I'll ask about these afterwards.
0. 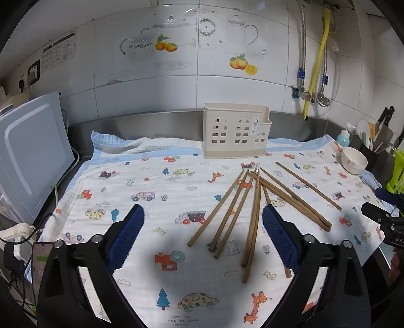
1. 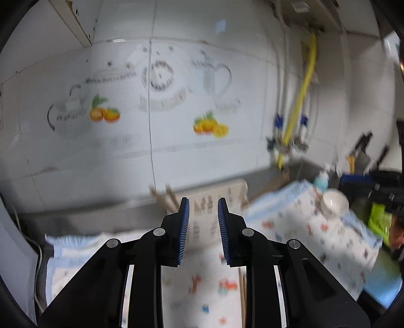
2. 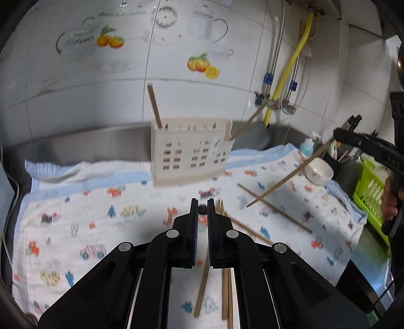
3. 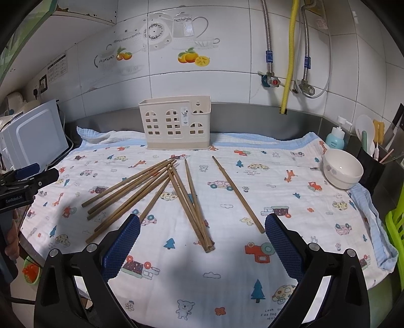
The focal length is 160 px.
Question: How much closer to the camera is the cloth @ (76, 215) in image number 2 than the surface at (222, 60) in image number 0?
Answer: 18 cm.

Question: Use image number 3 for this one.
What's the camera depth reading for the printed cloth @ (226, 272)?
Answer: Roughly 17 cm.

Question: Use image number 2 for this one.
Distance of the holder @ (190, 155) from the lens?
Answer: Roughly 32 cm.

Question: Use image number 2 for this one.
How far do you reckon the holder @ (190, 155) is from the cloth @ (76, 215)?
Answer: Roughly 27 cm.

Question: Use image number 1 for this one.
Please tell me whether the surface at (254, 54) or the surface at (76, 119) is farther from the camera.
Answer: The surface at (254, 54).

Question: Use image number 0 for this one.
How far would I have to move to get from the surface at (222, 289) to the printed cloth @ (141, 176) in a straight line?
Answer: Roughly 29 cm.

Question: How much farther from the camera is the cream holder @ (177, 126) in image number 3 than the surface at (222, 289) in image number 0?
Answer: 24 cm.

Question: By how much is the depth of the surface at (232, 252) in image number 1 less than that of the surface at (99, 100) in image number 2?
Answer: 21 cm.

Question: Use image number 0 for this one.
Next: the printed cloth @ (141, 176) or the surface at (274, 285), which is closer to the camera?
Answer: The surface at (274, 285).

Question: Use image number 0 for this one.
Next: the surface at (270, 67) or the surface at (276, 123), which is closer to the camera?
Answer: The surface at (270, 67).

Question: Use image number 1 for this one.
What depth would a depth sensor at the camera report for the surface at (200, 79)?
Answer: Roughly 31 cm.

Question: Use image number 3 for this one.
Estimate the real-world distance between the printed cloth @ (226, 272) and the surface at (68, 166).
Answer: Roughly 56 cm.

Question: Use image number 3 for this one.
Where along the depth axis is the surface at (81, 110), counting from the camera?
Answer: Roughly 48 cm.

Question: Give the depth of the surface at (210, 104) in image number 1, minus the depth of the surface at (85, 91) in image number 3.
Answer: -9 cm.

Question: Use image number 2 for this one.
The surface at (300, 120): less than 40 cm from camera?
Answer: No.

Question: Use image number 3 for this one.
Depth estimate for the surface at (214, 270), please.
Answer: Roughly 17 cm.

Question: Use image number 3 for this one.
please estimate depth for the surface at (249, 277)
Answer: Roughly 16 cm.

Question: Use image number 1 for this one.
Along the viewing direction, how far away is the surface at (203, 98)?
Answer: Roughly 33 cm.

